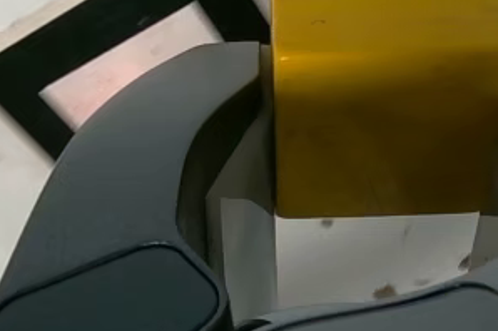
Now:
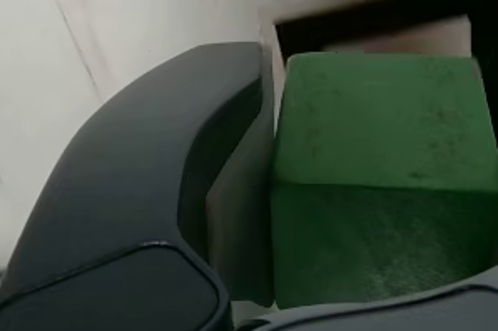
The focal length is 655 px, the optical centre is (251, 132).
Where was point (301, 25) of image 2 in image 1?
[1, 79]
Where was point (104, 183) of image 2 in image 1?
on the gripper
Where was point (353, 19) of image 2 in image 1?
[55, 56]
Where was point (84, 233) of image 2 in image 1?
on the gripper
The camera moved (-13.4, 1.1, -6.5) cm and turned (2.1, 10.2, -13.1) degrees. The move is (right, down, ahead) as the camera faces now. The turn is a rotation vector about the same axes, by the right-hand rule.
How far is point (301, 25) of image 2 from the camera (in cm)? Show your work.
Same point in image 1: (1, 79)
Lens distortion: small
Corrected for the turn = (1, 79) rotated by (-2.1, -10.2, 13.1) degrees = (-123, 25)
Shift in x = -123 - 301 = -424 px
Pixels from centre = -123 - 251 = -374 px
Depth = (focal length * move right - pixels from centre * move ahead) / shift = (655 * (-13.4) - (-374) * (-6.5)) / (-424) = (-8777 - 2431) / (-424) = -11208 / (-424) = 26.4 cm
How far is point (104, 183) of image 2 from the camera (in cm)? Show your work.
Same point in image 1: it moves with the camera, so can't triangulate
Estimated depth: about 8.5 cm
